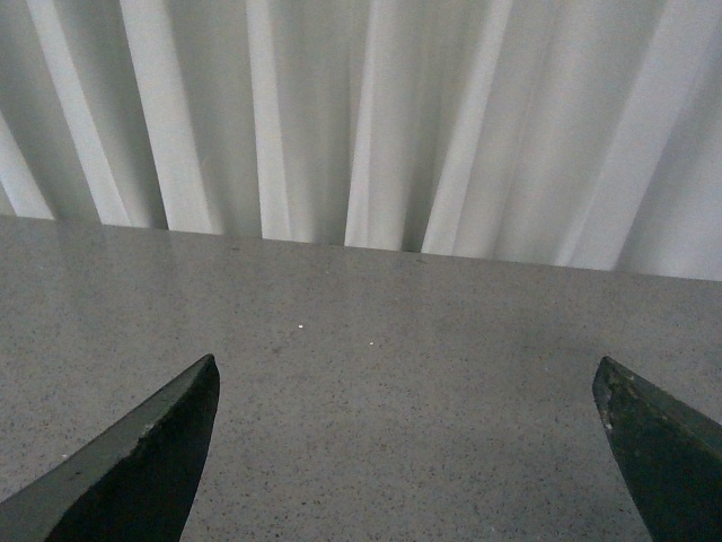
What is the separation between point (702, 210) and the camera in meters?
0.60

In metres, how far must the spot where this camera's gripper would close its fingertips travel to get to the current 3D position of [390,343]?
0.41

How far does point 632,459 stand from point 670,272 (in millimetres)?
708

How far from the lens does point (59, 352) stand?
479 mm

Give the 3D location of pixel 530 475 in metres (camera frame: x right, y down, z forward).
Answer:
(0.141, 0.164, 0.372)

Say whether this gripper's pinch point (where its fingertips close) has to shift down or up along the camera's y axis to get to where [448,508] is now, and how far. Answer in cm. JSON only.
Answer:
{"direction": "down", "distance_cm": 15.7}

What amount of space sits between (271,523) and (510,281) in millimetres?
446

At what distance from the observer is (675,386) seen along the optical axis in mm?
464

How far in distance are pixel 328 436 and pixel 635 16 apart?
0.54 metres

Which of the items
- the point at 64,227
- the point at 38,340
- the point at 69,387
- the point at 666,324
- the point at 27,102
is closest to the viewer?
the point at 69,387

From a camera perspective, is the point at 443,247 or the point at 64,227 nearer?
the point at 443,247

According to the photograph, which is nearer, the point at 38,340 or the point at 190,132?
the point at 38,340

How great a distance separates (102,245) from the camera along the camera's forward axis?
0.69 meters

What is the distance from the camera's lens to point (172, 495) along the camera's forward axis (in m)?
0.08

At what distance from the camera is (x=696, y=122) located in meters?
0.54

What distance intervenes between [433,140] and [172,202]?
0.40 meters

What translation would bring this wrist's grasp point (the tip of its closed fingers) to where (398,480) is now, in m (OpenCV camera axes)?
(0.022, 0.144, 0.264)

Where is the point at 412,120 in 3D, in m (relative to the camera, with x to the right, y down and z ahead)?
(0.066, -0.201, 0.574)

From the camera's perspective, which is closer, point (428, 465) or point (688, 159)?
point (428, 465)

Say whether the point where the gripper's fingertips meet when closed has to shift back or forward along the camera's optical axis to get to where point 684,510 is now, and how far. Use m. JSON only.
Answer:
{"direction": "back", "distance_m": 0.026}

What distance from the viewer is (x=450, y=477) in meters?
0.37

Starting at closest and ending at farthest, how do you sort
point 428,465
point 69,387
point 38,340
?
1. point 428,465
2. point 69,387
3. point 38,340

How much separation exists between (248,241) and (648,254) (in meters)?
0.60

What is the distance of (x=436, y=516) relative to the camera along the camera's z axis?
341mm

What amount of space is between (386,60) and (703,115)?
1.269 ft

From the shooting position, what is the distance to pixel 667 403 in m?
0.08

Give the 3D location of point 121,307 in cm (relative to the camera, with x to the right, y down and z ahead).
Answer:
(-29.5, 3.7, 55.2)
